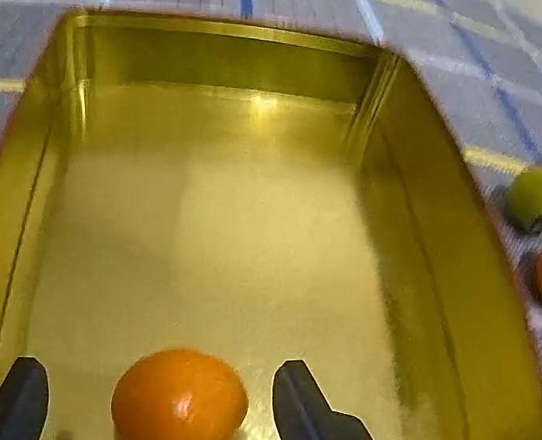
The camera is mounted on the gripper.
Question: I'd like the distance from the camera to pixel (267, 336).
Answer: 174 mm

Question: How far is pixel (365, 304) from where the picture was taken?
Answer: 193 mm

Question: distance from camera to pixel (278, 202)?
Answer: 215 mm

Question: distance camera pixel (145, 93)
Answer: 240 mm

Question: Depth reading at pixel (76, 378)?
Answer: 144 mm

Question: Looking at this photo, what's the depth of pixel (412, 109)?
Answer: 231 mm

